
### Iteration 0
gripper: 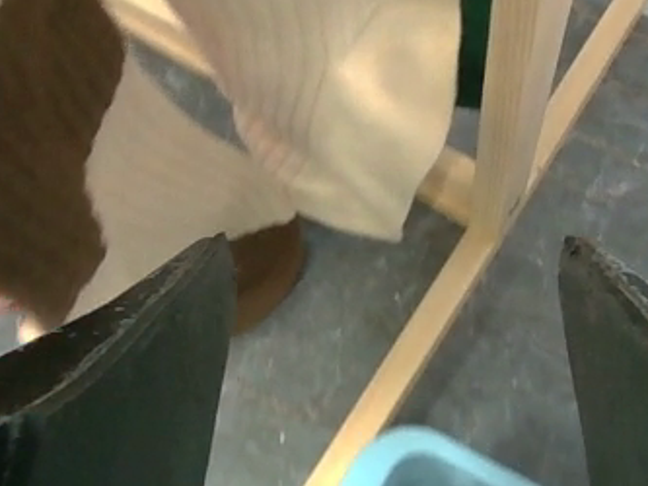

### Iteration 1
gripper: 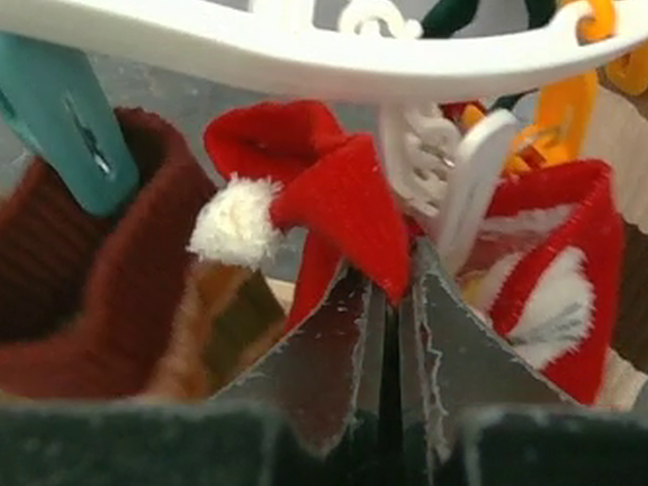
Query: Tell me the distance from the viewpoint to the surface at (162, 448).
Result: Its depth is about 3.5 cm.
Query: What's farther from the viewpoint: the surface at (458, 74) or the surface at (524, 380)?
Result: That's the surface at (458, 74).
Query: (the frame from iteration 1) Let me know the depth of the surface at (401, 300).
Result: 11.4 cm.
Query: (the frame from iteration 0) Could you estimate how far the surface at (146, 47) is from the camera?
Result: It's 39.2 cm away.
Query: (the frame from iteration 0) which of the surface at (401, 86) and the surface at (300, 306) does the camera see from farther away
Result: The surface at (300, 306) is the farther one.
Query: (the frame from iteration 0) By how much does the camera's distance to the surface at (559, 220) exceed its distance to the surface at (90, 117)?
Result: Approximately 17.5 cm.
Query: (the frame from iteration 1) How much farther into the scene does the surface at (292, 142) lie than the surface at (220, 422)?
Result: Around 9.6 cm deeper.
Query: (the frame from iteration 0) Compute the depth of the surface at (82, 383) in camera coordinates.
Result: It's 8.7 cm away.
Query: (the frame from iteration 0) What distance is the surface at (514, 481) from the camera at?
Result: 23.9 cm or so.
